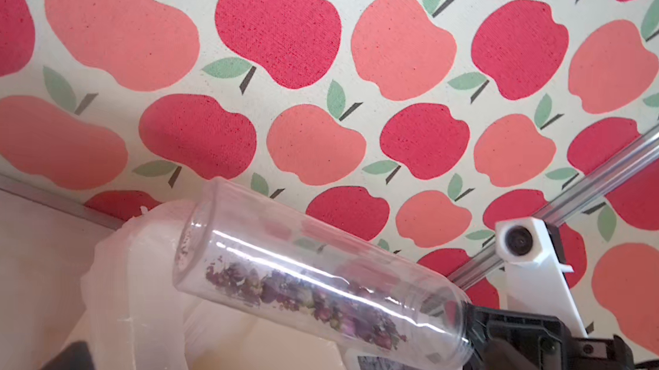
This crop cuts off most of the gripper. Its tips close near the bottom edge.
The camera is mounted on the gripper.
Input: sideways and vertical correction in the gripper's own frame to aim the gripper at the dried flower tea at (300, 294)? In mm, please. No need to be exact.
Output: right by 5, then down by 60
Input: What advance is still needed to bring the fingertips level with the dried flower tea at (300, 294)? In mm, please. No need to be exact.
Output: 72
